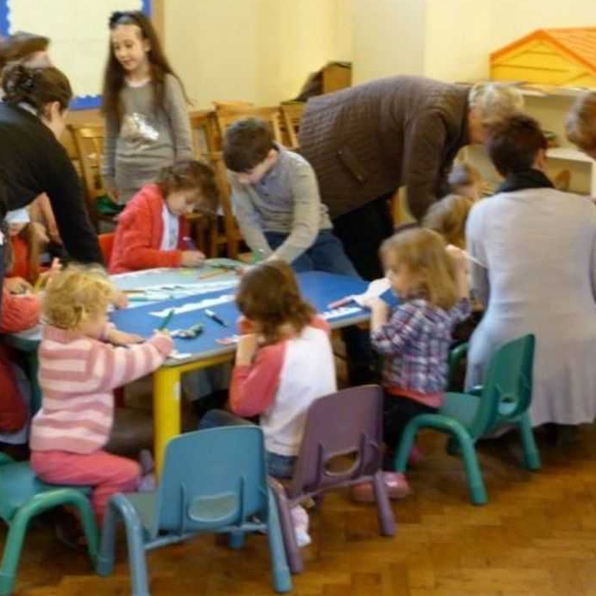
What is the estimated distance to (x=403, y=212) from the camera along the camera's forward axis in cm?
613

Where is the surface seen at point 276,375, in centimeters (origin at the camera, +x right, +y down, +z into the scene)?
(-6, 20, 307)

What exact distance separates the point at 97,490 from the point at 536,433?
66.4 inches

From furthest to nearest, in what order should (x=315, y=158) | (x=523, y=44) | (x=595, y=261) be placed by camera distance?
(x=523, y=44), (x=315, y=158), (x=595, y=261)

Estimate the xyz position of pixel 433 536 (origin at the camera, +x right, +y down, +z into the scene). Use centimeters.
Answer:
(38, 67, 332)

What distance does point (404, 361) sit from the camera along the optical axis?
3501mm

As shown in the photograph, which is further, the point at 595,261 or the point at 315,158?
the point at 315,158

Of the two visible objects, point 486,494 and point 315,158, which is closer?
point 486,494

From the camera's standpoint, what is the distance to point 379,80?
4316mm

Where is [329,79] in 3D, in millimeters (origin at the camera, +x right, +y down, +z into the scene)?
(181, -1246, 6788)

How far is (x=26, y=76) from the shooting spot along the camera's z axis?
3275mm

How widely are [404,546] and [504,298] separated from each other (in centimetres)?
89

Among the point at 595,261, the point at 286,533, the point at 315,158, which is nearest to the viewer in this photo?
the point at 286,533

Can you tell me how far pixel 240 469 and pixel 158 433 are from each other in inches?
15.4

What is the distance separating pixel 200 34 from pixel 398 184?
9.19 feet

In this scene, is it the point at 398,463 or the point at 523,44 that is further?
the point at 523,44

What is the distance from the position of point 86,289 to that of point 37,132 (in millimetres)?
527

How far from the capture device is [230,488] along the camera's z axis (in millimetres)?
2893

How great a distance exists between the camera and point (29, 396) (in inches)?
143

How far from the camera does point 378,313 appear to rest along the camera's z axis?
3.52m

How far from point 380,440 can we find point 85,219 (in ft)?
3.43

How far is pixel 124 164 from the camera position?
15.7 ft

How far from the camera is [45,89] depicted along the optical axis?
3.28 m
